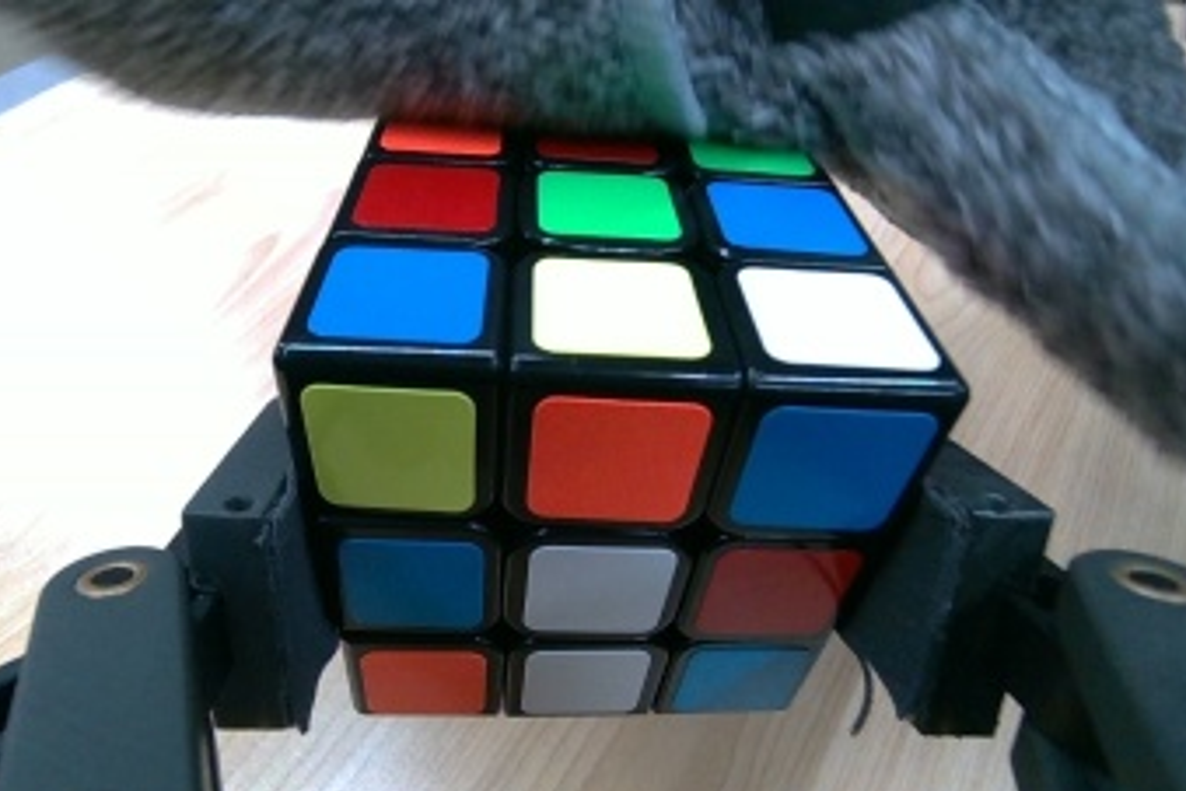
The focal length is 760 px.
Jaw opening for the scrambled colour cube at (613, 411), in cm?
About 6.2 centimetres.

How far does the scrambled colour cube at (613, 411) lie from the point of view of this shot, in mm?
About 70 millimetres.

